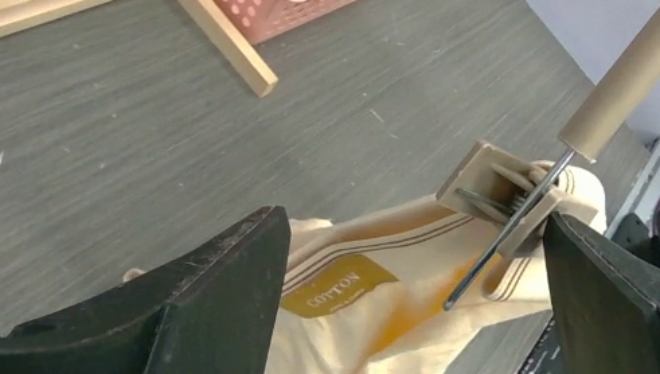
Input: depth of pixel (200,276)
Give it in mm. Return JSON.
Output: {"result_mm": 102}
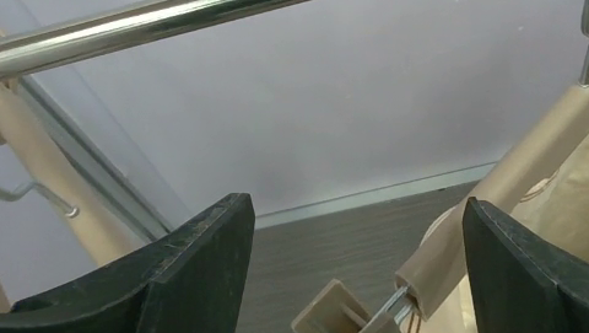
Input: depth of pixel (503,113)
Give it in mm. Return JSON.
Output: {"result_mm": 627}
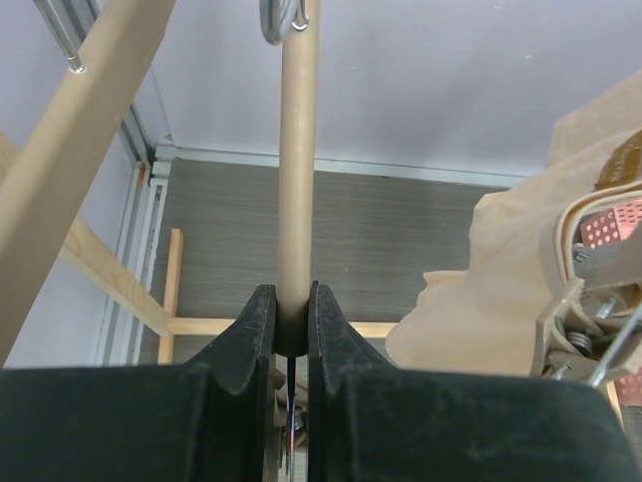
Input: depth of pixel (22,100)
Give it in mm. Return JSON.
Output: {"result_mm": 355}
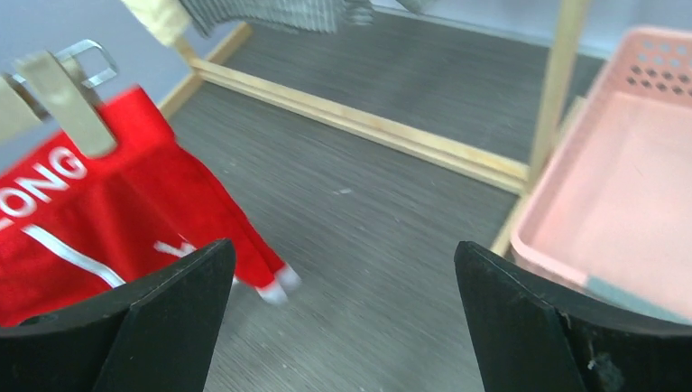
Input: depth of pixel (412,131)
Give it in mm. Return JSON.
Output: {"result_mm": 467}
